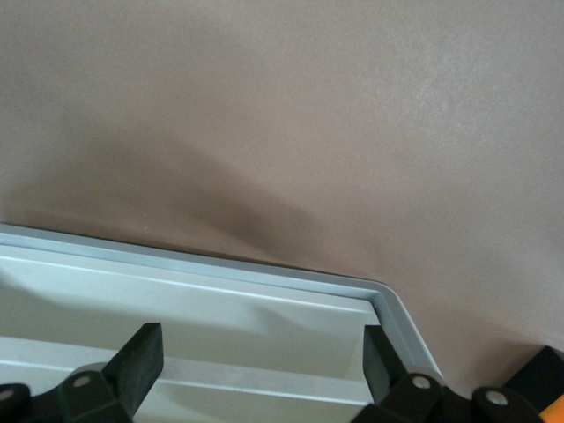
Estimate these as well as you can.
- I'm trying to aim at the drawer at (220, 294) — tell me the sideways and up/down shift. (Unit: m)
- It needs 0.028m left and 0.011m up.
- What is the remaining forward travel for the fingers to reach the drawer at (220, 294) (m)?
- 0.040m in the pointing direction.
